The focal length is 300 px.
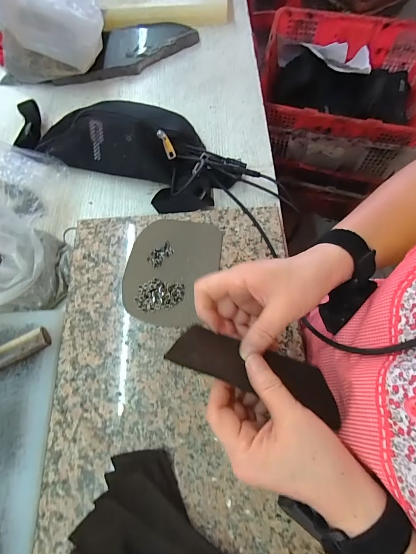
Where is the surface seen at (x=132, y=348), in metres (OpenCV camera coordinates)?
(-0.091, 0.086, 0.367)

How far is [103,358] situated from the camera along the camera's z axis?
364 millimetres

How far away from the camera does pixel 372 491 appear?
20.0 cm

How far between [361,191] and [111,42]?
0.917 m

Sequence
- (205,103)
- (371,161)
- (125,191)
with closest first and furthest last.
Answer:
(125,191)
(205,103)
(371,161)

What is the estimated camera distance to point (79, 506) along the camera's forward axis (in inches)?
12.09

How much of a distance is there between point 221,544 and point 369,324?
250mm

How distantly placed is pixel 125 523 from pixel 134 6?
887mm

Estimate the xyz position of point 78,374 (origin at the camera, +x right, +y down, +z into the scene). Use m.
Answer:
(-0.153, 0.115, 0.358)

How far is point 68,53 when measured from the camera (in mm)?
536

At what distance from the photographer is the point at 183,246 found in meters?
0.420

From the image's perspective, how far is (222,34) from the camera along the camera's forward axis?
65.3cm

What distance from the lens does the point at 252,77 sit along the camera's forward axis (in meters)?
0.594

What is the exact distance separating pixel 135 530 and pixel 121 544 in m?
0.016

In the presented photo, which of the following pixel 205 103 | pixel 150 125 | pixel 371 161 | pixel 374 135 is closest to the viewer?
pixel 150 125

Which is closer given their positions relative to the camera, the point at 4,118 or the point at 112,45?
the point at 4,118

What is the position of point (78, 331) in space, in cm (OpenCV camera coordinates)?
(-16.2, 6.8, 37.9)

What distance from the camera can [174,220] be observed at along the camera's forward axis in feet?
1.433

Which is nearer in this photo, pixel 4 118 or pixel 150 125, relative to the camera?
pixel 150 125

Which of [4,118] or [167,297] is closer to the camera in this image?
[167,297]

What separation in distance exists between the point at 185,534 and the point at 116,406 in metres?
0.138

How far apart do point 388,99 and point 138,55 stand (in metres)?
0.717

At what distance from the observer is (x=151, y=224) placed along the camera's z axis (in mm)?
434
